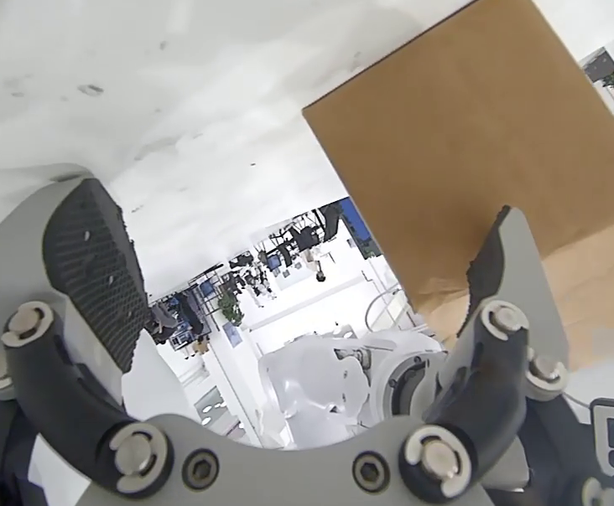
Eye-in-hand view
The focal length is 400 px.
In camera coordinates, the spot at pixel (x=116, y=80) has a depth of 64 mm.
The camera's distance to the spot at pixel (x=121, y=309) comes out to 103 mm.
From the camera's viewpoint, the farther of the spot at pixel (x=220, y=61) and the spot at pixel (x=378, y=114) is the spot at pixel (x=378, y=114).
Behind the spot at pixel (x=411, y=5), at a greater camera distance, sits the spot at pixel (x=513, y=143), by 23 mm.
